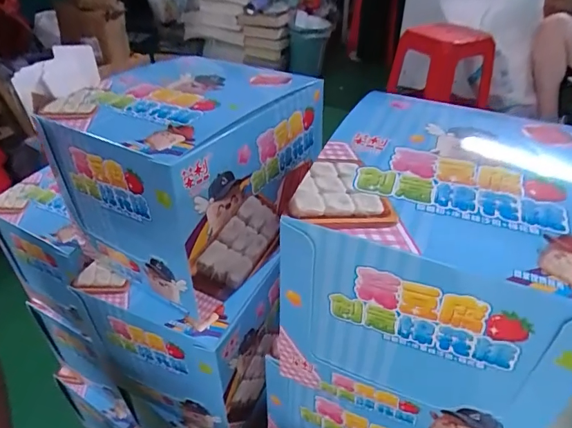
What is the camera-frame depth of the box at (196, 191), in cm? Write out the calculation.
Opposite edges: (38, 135), (322, 135)
Actual size across the line of sight ≈ 22.8 cm
Apparent size = 322 - 38 = 284 px
Focal length ≈ 440 px
Distance from the camera = focal length · actual size / apparent size = 440 · 22.8 / 284 = 35.3 cm
